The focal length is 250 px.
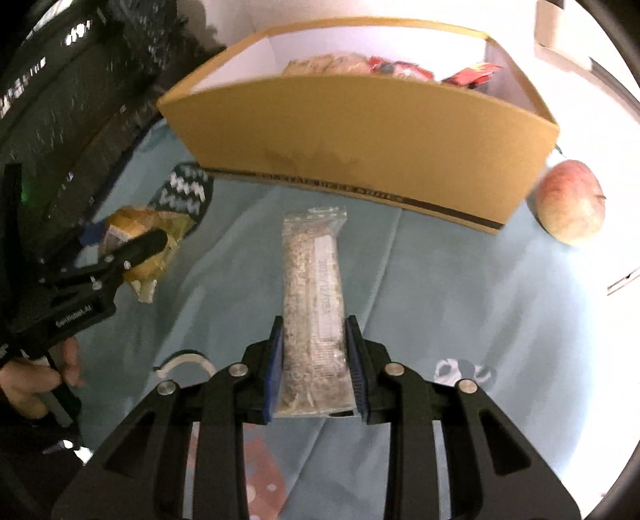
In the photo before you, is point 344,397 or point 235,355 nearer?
point 344,397

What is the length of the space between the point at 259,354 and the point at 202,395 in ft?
0.094

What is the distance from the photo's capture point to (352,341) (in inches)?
3.94

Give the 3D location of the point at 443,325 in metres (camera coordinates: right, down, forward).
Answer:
(0.089, 0.044, 0.151)

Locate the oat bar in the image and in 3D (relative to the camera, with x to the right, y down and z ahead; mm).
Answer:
(314,304), at (-1, 21, 120)

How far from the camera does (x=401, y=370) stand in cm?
7.3

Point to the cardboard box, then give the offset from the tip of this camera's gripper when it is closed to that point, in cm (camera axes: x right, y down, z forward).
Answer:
(359, 132), offset (2.7, -12.0, 1.3)

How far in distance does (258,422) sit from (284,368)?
0.141 feet

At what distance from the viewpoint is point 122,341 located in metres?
0.208

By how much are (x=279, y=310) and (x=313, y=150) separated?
0.413 feet

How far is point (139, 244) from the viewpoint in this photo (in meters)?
0.129

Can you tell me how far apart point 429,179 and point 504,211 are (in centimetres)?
6.7

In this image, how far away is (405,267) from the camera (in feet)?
0.577

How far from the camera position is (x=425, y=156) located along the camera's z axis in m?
0.138

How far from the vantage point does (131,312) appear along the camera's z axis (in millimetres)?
222

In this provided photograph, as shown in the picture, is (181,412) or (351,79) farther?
(351,79)

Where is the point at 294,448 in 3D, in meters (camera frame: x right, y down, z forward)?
(-0.016, 0.134, 0.138)

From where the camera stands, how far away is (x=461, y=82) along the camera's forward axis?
157 millimetres

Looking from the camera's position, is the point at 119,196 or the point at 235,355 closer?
the point at 235,355
